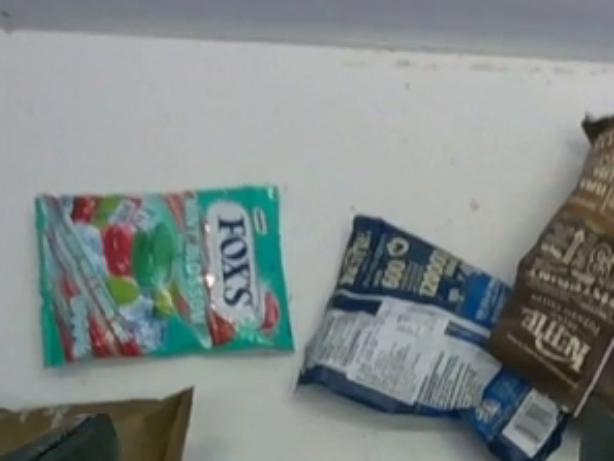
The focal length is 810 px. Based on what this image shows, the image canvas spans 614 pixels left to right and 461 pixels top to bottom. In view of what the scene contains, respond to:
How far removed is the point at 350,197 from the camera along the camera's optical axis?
2.123ft

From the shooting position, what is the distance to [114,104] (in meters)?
0.680

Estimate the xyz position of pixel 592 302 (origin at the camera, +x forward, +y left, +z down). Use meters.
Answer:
(0.543, -0.198, 0.049)

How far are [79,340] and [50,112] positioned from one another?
0.701 feet

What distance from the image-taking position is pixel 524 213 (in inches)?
25.51

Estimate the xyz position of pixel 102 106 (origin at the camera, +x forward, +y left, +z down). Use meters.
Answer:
(0.679, 0.162, -0.097)

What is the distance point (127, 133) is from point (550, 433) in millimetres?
398

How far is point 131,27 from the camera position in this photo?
2.378 feet

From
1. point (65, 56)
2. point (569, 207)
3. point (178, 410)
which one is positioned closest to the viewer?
point (178, 410)

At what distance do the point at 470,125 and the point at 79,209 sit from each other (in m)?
0.324

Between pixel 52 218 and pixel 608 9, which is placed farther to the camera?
pixel 608 9

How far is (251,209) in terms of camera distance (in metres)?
0.621

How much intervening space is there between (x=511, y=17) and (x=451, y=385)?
0.383 m

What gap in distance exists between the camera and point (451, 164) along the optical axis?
669mm

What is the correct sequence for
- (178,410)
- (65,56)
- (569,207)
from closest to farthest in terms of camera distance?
1. (178,410)
2. (569,207)
3. (65,56)

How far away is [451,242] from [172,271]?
8.47 inches

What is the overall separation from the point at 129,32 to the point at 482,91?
305 millimetres

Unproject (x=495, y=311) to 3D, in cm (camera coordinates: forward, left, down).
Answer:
(54.9, -13.1, 5.6)

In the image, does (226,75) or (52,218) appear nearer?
(52,218)

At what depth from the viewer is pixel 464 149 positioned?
678mm

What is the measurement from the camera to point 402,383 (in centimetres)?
52.8

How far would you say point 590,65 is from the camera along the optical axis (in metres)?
0.738

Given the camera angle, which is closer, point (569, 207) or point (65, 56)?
point (569, 207)
